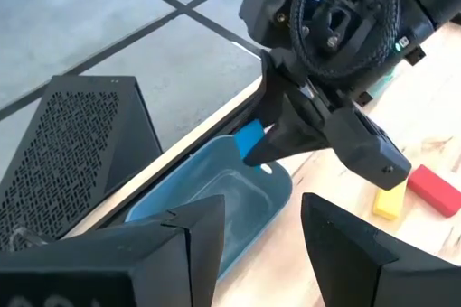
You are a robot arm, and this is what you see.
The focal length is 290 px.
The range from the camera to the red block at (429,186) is 13.5 inches.
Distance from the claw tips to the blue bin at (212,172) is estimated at 9.4 inches.
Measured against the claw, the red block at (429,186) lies right.
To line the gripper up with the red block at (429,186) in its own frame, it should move 8.6 inches to the right and 3.7 inches down.
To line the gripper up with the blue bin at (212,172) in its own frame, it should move 1.5 inches to the left and 3.2 inches down.
